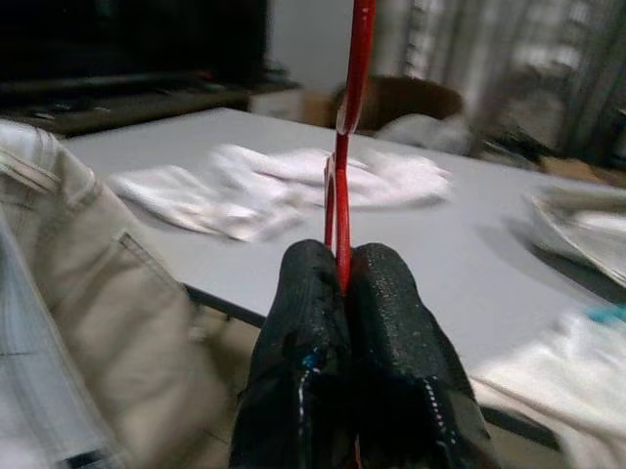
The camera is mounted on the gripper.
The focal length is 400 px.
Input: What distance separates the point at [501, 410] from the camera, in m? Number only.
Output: 0.275
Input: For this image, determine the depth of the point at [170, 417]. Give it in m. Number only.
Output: 0.328
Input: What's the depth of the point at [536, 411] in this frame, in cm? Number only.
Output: 27.2
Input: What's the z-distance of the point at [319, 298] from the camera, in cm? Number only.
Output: 6.8
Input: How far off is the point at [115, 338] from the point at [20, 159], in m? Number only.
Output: 0.144
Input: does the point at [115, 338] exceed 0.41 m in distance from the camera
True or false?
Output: false
